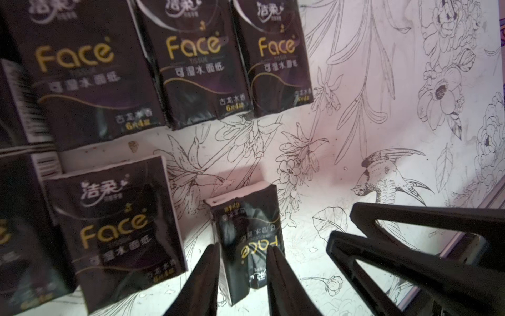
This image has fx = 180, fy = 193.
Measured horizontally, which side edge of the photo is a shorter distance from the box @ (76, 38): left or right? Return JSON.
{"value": "left"}
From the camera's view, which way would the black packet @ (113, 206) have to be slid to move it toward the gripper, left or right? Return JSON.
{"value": "right"}
